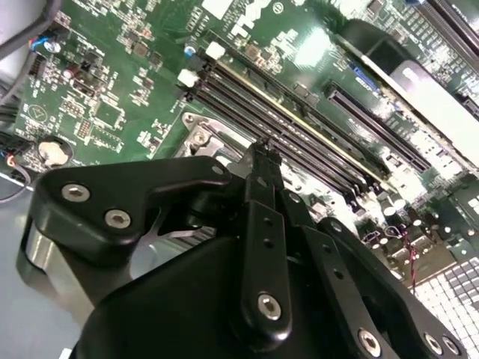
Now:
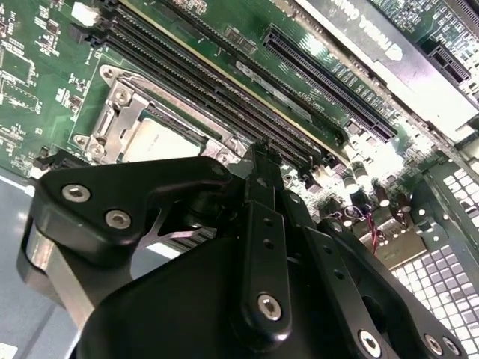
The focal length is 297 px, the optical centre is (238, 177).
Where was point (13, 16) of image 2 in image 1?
[116, 75]
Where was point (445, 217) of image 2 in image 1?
[470, 233]
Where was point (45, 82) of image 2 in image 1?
[130, 126]
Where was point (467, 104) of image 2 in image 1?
out of view
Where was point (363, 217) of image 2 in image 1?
[399, 235]
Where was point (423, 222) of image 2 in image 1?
[452, 238]
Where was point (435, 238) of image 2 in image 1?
[463, 251]
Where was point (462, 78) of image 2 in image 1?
out of view
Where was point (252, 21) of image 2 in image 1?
[318, 80]
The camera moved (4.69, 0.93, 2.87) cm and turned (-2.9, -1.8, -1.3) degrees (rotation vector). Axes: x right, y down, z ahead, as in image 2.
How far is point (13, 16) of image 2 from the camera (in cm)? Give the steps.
Match in image 1: (116, 75)
Lens distortion: small
With the camera's turn undone = (116, 75) rotated by (2.9, 1.8, 1.3) degrees = (127, 57)
Parallax in x = 127 - 13 = 114 px
Pixels from centre = 127 - 238 = -111 px
Depth = (focal length · move right - pixels from centre · move ahead) / parallax = (297 · 4.69 - (-111) · 2.87) / 114 = (1392.93 - (-318.57)) / 114 = 1711.5 / 114 = 15.0 cm
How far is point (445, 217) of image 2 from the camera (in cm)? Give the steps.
Match in image 1: (470, 233)
Lens distortion: small
With the camera's turn undone = (470, 233) rotated by (2.9, 1.8, 1.3) degrees = (482, 224)
Parallax in x = 482 - 445 = 37 px
Pixels from centre = 482 - 238 = 244 px
Depth = (focal length · move right - pixels from centre · move ahead) / parallax = (297 · 4.69 - 244 · 2.87) / 37 = (1392.93 - 700.28) / 37 = 692.65 / 37 = 18.7 cm
